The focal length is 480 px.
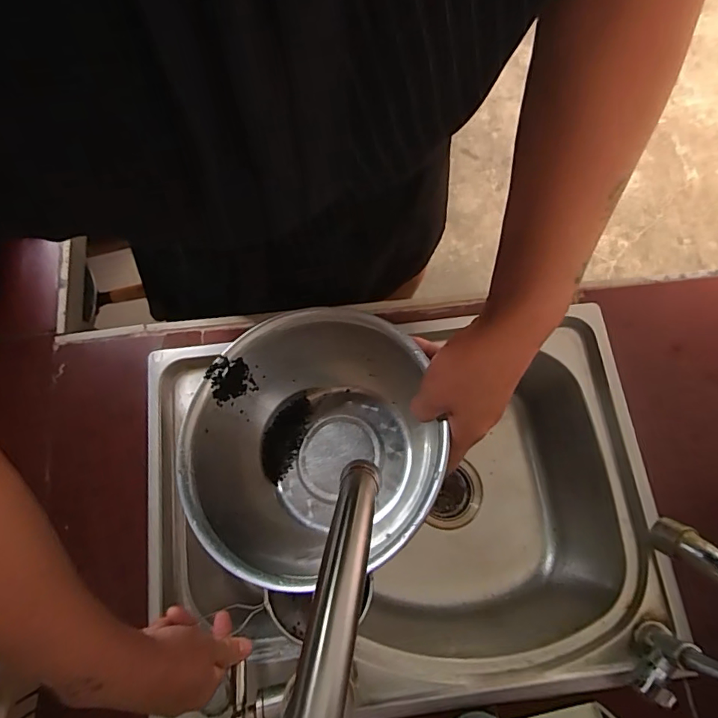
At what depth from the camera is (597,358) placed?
60.4 cm

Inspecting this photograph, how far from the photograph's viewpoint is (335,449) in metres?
0.48

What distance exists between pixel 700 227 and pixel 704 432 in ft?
4.08

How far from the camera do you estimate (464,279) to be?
1418mm

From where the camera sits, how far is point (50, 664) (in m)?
0.30

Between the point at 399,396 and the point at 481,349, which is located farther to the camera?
the point at 399,396

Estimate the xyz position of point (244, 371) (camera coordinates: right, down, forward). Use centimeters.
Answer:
(-11.0, 1.2, 46.1)

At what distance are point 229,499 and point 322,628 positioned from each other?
25.1 cm

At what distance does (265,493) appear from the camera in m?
0.46

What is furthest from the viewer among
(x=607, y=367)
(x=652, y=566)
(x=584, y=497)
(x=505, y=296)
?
(x=584, y=497)

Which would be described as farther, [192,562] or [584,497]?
[584,497]

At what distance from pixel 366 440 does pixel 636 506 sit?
0.34m

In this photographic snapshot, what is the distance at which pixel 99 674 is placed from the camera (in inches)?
12.91

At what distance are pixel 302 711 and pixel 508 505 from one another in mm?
611

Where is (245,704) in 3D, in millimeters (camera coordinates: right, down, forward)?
(-104, 317, 440)

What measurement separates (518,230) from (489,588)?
592 mm

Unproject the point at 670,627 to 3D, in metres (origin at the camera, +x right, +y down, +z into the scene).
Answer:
(0.335, 0.289, 0.516)

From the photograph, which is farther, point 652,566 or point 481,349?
point 652,566

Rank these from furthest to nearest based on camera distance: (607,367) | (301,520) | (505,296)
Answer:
(607,367), (301,520), (505,296)

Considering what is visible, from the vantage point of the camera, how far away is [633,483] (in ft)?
1.84

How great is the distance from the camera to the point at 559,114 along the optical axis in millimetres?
284

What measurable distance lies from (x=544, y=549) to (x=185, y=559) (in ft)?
1.61

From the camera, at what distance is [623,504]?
22.33 inches
